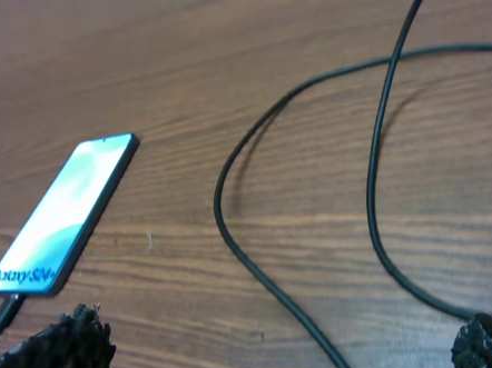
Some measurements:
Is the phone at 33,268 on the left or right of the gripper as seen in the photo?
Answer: left
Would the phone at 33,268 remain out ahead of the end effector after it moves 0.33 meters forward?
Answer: no
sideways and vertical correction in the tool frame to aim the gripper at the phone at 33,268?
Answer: 0.192 meters to the left, 0.086 meters down
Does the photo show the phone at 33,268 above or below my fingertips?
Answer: above
